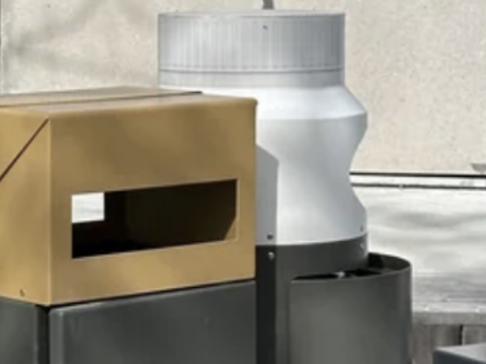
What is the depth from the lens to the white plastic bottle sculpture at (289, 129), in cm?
290.8
